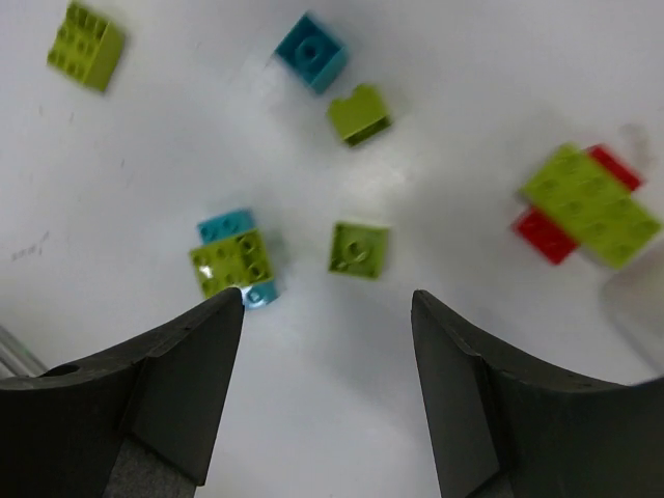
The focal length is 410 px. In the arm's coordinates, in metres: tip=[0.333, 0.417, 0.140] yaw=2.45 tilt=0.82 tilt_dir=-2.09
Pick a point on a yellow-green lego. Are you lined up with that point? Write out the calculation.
Yellow-green lego: pixel (573, 189)
Where the gripper would land if lowered vertically: (362, 268)
Offset right in the image ≈ 0.109 m
Offset up in the image ≈ 0.044 m
Image right, in the arm's axes = (cos(yaw), sin(yaw)) = (cos(2.45), sin(2.45)) = (-0.770, 0.638)
Image up, in the arm's axes = (-sin(yaw), cos(yaw)) = (-0.638, -0.770)
Move = offset right × image right + offset up × image up = 0.109 × (-0.770, 0.638) + 0.044 × (-0.638, -0.770) = (-0.112, 0.036) m
New position = tip + move = (0.333, 0.417) + (-0.112, 0.036) = (0.221, 0.453) m
Length of the move = √((-0.112)² + 0.036²) = 0.118 m
Lined up (within 0.02 m)? 0.118 ≥ 0.02, so no
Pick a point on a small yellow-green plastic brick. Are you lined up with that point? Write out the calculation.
Small yellow-green plastic brick: pixel (358, 244)
Where the gripper would land if lowered vertically: (362, 268)
Offset right in the image ≈ -0.003 m
Offset up in the image ≈ 0.014 m
Image right, in the arm's axes = (cos(yaw), sin(yaw)) = (cos(2.45), sin(2.45)) = (-0.770, 0.638)
Image up, in the arm's axes = (-sin(yaw), cos(yaw)) = (-0.638, -0.770)
Move = offset right × image right + offset up × image up = -0.003 × (-0.770, 0.638) + 0.014 × (-0.638, -0.770) = (-0.007, -0.013) m
New position = tip + move = (0.333, 0.417) + (-0.007, -0.013) = (0.326, 0.404) m
Length of the move = √((-0.007)² + (-0.013)²) = 0.015 m
Lined up (within 0.02 m)? 0.015 < 0.02, so yes
